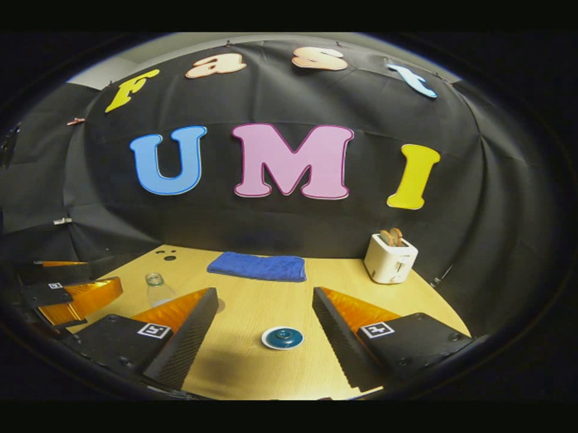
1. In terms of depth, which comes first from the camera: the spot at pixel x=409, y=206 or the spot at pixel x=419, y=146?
the spot at pixel x=419, y=146
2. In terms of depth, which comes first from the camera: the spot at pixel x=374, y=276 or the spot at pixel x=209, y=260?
the spot at pixel x=374, y=276
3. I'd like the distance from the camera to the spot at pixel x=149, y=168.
approx. 60.3 cm
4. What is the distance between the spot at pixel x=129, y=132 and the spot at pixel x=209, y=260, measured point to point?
approx. 76.7 cm
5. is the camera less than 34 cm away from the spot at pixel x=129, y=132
nope
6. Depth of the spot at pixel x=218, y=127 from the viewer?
approx. 57.8 cm
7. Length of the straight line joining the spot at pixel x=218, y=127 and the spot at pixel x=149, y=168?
approx. 34.0 cm
